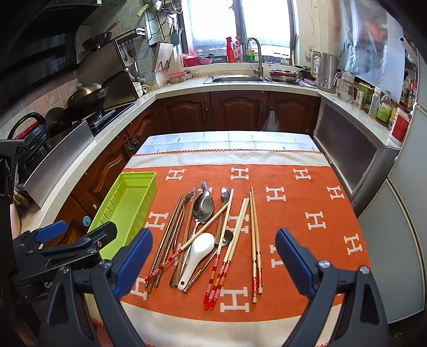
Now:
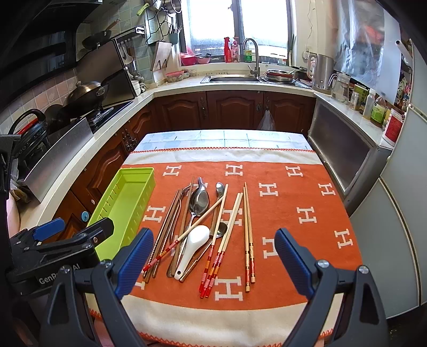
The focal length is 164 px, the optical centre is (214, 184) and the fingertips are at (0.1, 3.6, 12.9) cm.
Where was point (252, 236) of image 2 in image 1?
[259, 244]
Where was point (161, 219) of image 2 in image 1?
[164, 226]
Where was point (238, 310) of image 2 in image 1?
[244, 322]
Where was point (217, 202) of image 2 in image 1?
[222, 208]
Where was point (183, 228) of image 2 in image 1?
[187, 236]
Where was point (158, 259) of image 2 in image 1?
[161, 269]
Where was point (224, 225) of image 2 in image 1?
[230, 233]
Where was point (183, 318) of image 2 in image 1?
[186, 330]
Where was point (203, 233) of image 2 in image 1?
[208, 242]
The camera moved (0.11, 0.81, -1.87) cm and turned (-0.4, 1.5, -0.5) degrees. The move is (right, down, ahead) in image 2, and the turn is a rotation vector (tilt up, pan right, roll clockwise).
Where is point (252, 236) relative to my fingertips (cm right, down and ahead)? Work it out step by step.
Same point in image 1: (259, 244)
Lens distortion: small
With the camera's turn undone = (259, 244) rotated by (0.4, -1.5, 0.5) degrees = (254, 243)
Disparity in y = 243 - 236 = 7 px, too small to triangulate
Depth by eye ≈ 30.4 cm
Right of the camera ≈ 7.6 cm
Down from the camera ≈ 10.3 cm
Offset = (right, down, depth) - fingertips = (7.6, 10.3, 30.4) - (0.1, 3.6, 12.9) = (7.5, 6.7, 17.5) cm
Between the fingers? no
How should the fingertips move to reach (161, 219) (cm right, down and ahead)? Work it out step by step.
Same point in image 1: (164, 226)
Lens distortion: small
With the camera's turn undone = (164, 226) rotated by (0.4, -1.5, 0.5) degrees = (159, 225)
Disparity in y = 225 - 219 = 6 px, too small to triangulate
Depth by eye ≈ 34.4 cm
Right of the camera ≈ -11.6 cm
Down from the camera ≈ 7.8 cm
Offset = (right, down, depth) - fingertips = (-11.6, 7.8, 34.4) - (0.1, 3.6, 12.9) = (-11.7, 4.2, 21.5) cm
Between the fingers? no
